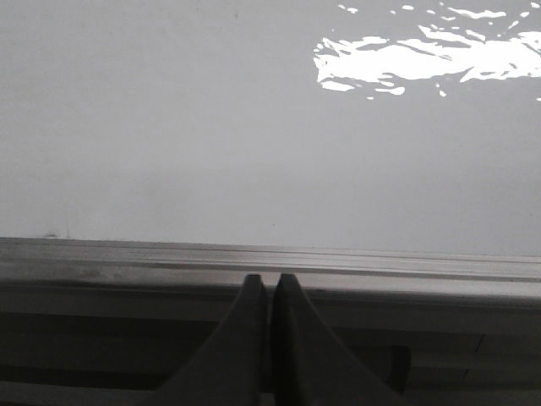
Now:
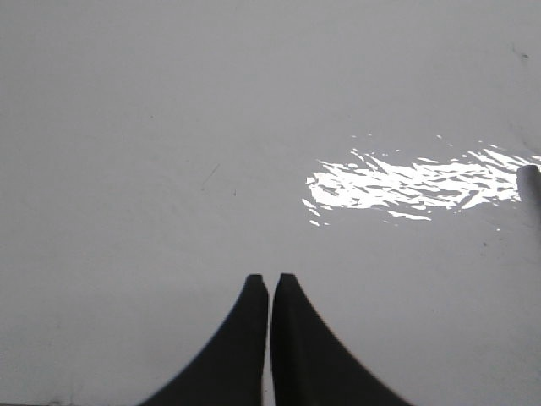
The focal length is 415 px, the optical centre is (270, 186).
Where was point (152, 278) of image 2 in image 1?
[144, 108]
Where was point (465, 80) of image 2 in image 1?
out of view
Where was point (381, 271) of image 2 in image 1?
[409, 101]
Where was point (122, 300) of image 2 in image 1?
[112, 131]
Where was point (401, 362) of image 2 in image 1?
[423, 197]
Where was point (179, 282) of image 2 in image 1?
[175, 113]
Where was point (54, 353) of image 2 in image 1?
[42, 185]
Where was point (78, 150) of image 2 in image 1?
out of view
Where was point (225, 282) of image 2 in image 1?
[227, 114]
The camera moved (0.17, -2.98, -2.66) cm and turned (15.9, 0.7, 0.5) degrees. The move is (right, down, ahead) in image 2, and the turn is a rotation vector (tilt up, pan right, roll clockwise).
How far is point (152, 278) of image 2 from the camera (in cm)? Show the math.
Match in image 1: (144, 108)
Lens distortion: small
Corrected for the turn = (144, 108) rotated by (-15.9, -0.7, -0.5) degrees = (140, 225)
Parallax in y = 225 − 278 = -53 px
Pixels from centre = 225 − 186 = 39 px
Depth = (focal length × move down − pixels from centre × move ahead) / parallax = (415 × (-2.98) − 39 × (-2.66)) / (-53) = (-1236.7 − (-103.74)) / (-53) = -1132.96 / (-53) = 21.4 cm
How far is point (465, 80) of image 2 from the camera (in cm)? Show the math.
Match in image 1: out of view, so can't triangulate
Estimated depth ≈ 26.4 cm
